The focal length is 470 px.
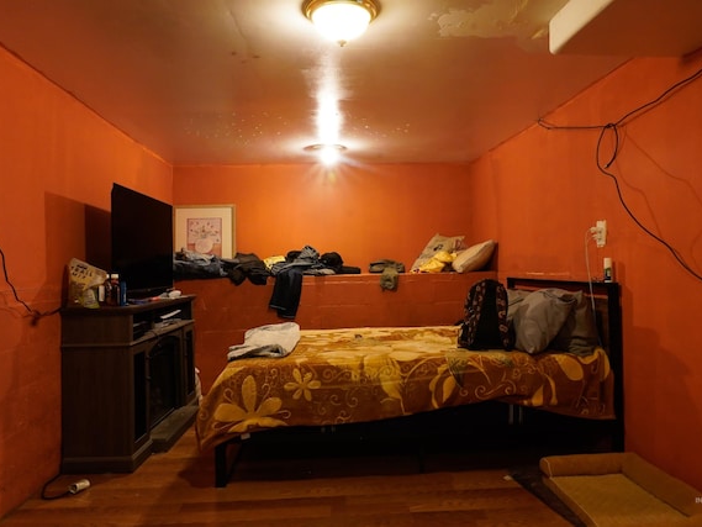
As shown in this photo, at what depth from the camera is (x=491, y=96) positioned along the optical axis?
2.99 metres

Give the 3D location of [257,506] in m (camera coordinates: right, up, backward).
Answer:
(-0.45, -1.17, -2.25)

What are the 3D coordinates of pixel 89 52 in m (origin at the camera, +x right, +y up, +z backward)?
(-1.28, 1.03, -2.31)

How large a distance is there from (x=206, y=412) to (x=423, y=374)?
44.8 inches

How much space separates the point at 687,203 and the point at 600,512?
1440mm

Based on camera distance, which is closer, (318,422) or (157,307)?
(318,422)

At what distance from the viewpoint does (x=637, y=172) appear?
7.98ft

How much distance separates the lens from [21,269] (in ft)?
7.85

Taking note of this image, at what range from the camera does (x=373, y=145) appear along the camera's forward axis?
4.14 m

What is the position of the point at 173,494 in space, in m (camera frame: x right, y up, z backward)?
(-0.90, -1.17, -2.39)

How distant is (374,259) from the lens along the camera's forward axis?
498 cm

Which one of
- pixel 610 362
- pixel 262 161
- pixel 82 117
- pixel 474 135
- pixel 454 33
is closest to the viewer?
pixel 454 33

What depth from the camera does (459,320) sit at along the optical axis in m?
4.31

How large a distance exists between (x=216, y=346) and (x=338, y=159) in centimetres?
215

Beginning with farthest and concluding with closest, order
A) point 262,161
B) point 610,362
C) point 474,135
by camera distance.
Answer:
point 262,161
point 474,135
point 610,362

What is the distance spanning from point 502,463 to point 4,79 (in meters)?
3.28

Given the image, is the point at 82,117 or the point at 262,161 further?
the point at 262,161

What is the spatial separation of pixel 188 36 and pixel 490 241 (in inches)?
122

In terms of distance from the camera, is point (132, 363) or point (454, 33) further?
point (132, 363)

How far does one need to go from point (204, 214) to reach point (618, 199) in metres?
3.78

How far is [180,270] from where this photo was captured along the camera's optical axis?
13.5ft

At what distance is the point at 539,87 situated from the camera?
9.24 ft

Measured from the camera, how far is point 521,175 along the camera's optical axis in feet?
12.4
